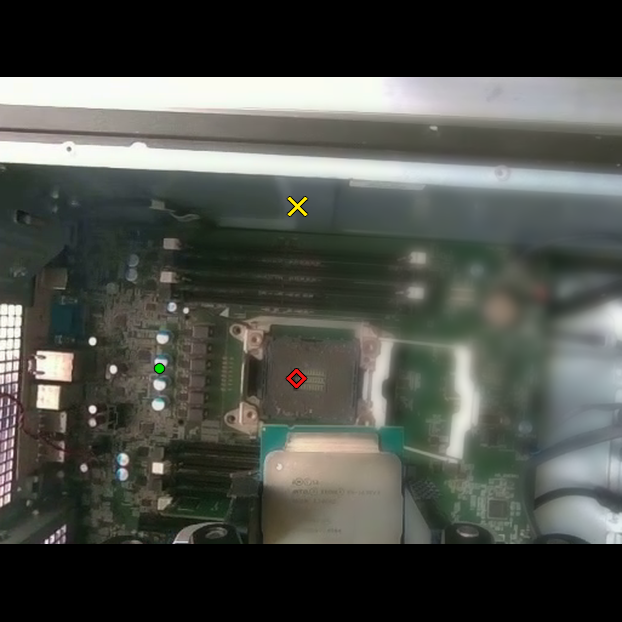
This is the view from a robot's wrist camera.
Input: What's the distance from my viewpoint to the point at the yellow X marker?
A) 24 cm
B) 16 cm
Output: A
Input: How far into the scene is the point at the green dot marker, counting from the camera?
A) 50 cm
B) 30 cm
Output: B
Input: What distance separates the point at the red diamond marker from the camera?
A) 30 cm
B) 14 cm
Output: A
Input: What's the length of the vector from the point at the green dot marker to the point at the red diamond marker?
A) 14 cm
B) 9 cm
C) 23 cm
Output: B
